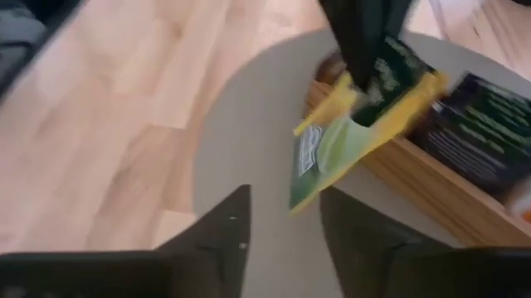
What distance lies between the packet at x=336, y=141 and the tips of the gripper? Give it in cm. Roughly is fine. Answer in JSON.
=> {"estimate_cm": 4}
